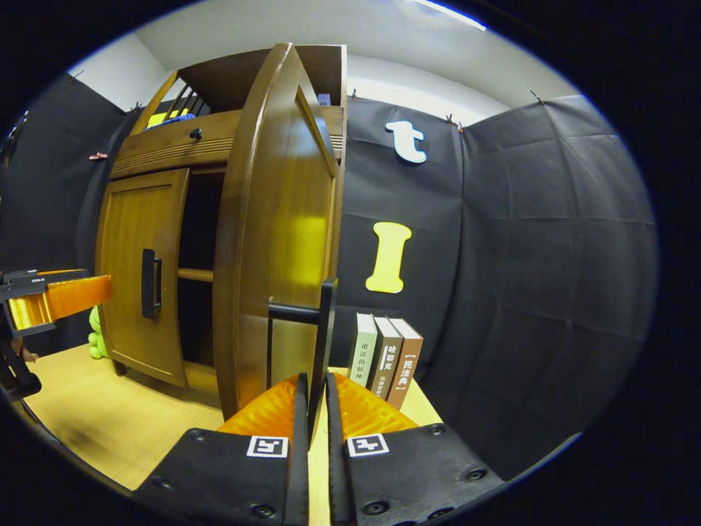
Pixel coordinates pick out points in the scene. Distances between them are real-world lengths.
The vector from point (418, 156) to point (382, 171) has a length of 8.4 in.
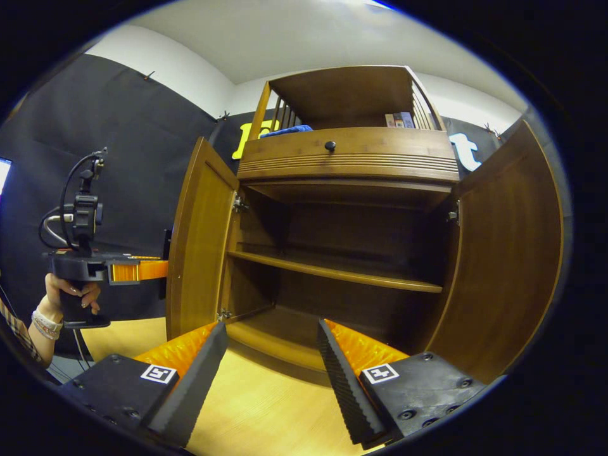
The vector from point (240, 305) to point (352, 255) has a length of 17.2 in.
